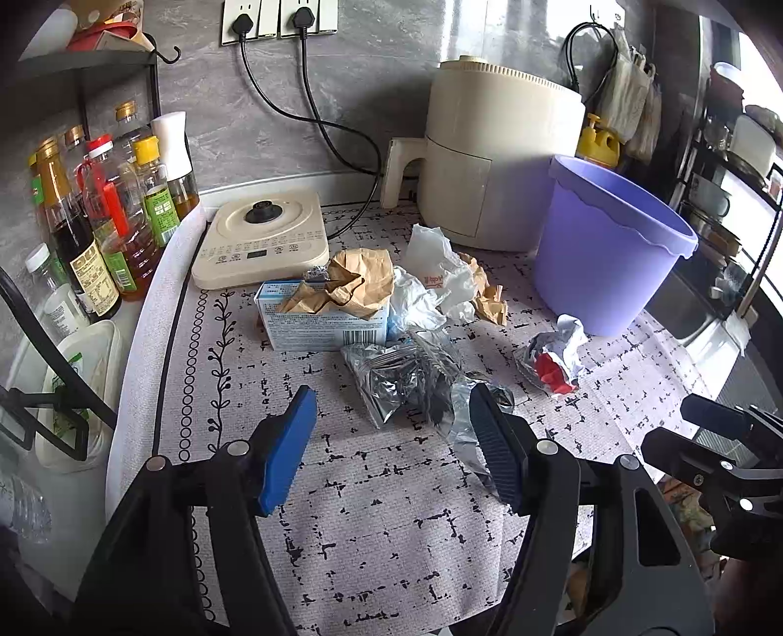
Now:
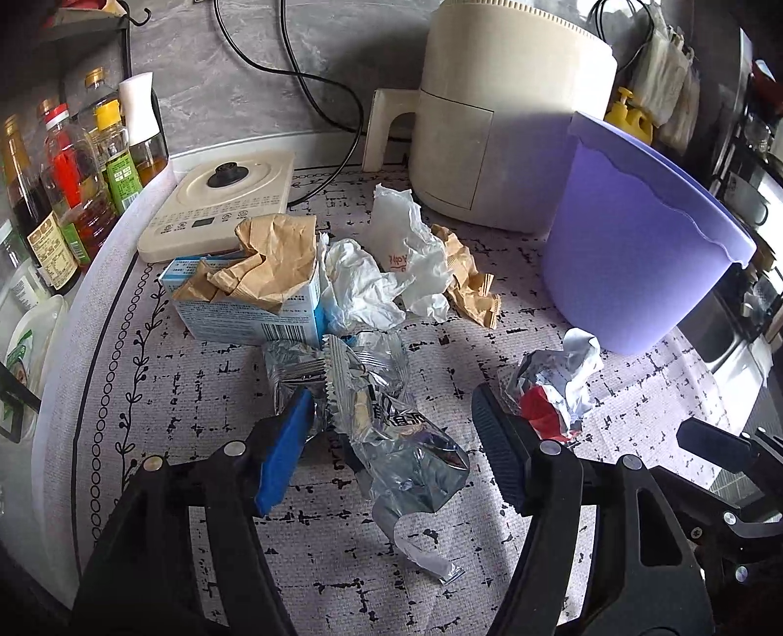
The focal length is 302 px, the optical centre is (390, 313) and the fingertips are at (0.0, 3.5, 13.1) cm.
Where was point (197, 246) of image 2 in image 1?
[253, 276]
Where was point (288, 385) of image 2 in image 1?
[376, 372]
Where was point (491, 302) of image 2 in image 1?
[501, 306]
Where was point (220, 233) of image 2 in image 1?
[275, 264]
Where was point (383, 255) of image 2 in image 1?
[422, 276]
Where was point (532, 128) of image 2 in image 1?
[521, 171]
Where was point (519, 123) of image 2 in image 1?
[511, 167]
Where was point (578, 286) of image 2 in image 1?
[562, 291]
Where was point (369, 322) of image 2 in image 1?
[421, 325]
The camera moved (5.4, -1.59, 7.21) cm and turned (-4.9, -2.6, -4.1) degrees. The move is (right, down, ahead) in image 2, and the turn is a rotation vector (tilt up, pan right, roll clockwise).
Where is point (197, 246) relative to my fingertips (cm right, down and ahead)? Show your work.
Same point in image 1: (253, 276)
Lens distortion: too large to triangulate
Depth by eye ≈ 23.5 cm
Right of the camera ≈ -18.0 cm
Down from the camera ≈ -6.3 cm
From the fingertips = (right, down, depth) - fingertips = (-18.0, -6.3, 23.5) - (0.0, 3.5, 13.1) = (-18.0, -9.8, 10.4) cm
If I closed now, would that point be between the fingertips? no
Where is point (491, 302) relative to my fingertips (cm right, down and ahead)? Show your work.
Same point in image 1: (501, 306)
Lens distortion: too large to triangulate
Depth by eye ≈ 23.0 cm
Right of the camera ≈ 8.0 cm
Down from the camera ≈ -0.9 cm
From the fingertips = (right, down, depth) - fingertips = (8.0, -0.9, 23.0) - (0.0, 3.5, 13.1) = (8.0, -4.4, 9.9) cm
If I closed now, would that point be between the fingertips? no
